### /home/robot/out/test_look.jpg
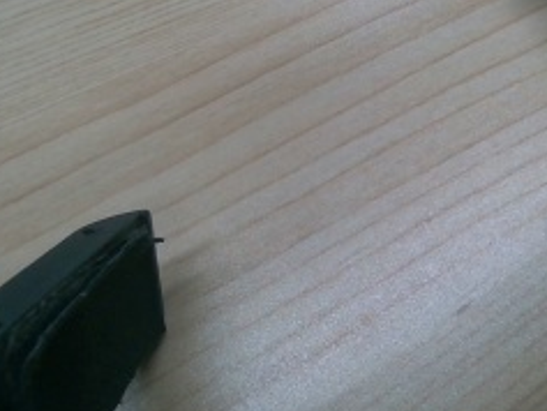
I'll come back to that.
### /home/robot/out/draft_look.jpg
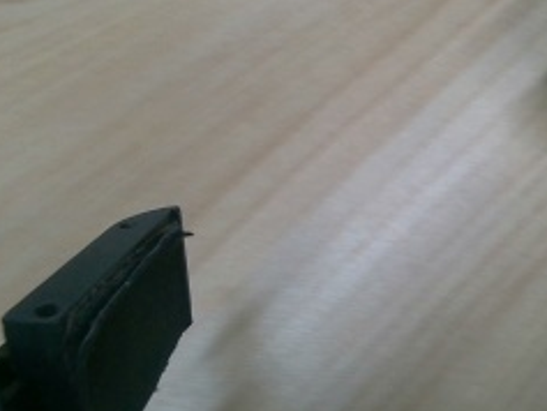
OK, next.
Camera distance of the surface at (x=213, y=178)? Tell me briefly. Maybe 14.7 centimeters.
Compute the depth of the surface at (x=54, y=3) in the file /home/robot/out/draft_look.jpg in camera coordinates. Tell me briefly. 17.8 centimeters or so.
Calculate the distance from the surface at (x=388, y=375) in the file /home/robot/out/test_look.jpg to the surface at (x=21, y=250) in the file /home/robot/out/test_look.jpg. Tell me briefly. The distance is about 8.0 centimeters.
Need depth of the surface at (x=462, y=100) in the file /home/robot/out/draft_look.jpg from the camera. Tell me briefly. About 14.6 centimeters.
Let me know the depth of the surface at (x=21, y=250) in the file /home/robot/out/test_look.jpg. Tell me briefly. It's 11.4 centimeters away.
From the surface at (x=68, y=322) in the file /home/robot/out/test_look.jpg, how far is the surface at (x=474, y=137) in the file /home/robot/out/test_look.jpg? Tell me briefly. About 8.8 centimeters.
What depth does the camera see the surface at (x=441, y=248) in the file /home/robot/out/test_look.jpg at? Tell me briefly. Close to 9.9 centimeters.
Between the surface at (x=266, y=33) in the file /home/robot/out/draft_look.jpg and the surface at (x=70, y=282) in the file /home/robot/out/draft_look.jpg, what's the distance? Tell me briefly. Just about 11.7 centimeters.
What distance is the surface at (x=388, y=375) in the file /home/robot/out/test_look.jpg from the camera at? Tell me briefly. I'd say 9.1 centimeters.
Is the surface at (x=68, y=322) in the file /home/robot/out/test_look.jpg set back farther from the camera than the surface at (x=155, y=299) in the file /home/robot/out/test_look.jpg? No
